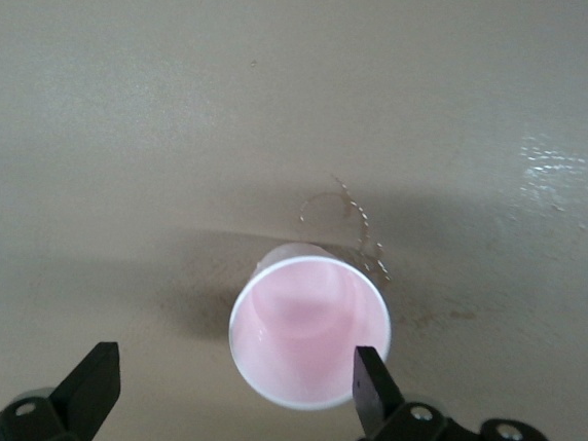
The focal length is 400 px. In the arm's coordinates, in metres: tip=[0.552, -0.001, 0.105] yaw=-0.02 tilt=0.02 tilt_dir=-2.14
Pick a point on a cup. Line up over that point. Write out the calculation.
Cup: pixel (310, 324)
Going straight down, the gripper lands at: (249, 291)
Offset right in the image ≈ 0.042 m
Offset up in the image ≈ -0.024 m
Image right, in the arm's axes = (cos(yaw), sin(yaw)) = (cos(-0.02), sin(-0.02)) = (1.000, -0.020)
Image up, in the arm's axes = (-sin(yaw), cos(yaw)) = (0.020, 1.000)
Move = offset right * image right + offset up * image up = 0.042 * (1.000, -0.020) + (-0.024) * (0.020, 1.000) = (0.042, -0.025) m
New position = tip + move = (0.552, -0.001) + (0.042, -0.025) = (0.594, -0.026) m
Length of the move = sqrt(0.042^2 + (-0.025)^2) = 0.049 m
Lined up already (within 0.02 m)? 0.049 >= 0.02, so no
